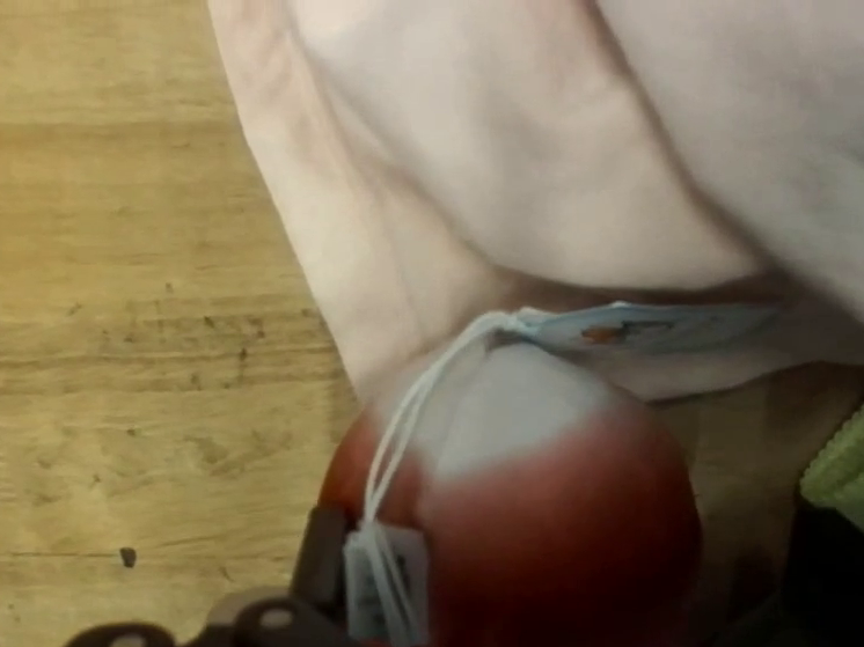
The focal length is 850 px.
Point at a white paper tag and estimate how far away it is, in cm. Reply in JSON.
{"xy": [638, 328], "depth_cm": 17.2}
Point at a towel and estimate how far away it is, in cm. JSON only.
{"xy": [859, 163], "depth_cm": 11.3}
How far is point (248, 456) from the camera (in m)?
0.227
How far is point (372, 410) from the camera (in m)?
0.169
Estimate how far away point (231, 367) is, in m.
0.219
